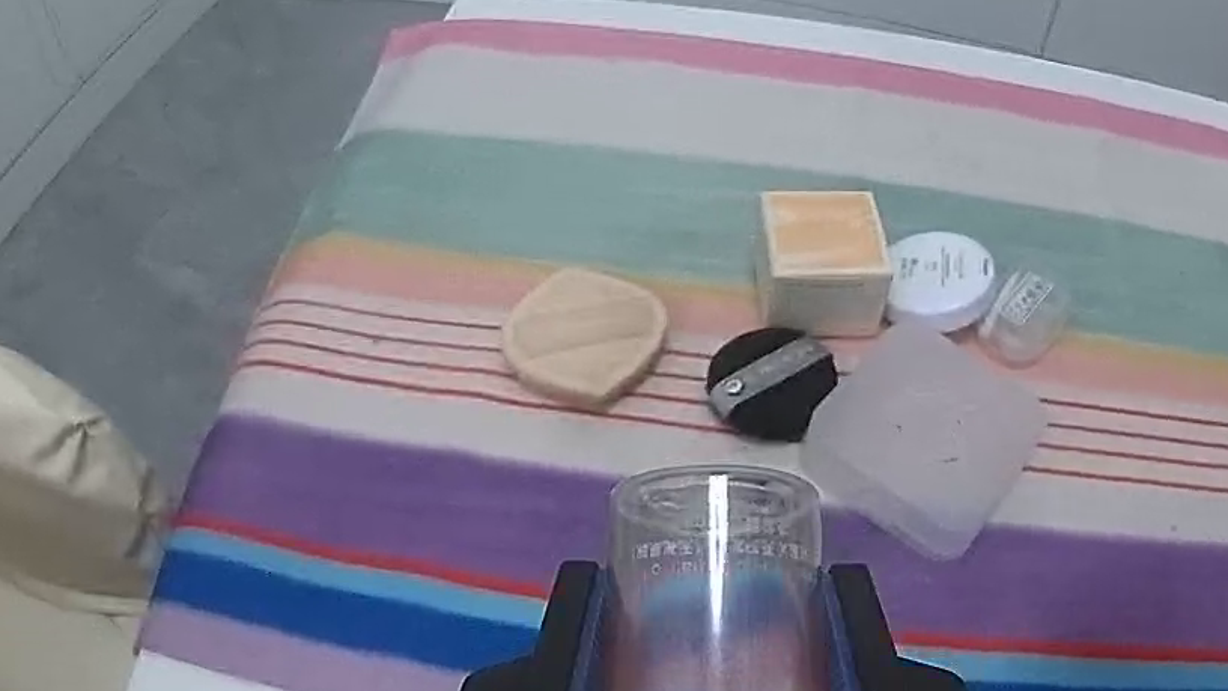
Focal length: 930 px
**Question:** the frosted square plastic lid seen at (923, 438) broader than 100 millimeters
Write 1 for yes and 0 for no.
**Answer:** 0

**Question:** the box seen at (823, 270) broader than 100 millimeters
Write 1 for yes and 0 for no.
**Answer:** 0

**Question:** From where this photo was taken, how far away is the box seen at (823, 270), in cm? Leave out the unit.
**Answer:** 37.9

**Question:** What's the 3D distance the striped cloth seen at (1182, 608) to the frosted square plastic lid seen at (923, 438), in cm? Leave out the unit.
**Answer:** 13.5

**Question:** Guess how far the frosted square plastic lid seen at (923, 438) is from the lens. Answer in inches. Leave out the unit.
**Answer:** 14.0

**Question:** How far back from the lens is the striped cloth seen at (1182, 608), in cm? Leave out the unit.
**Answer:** 33.7

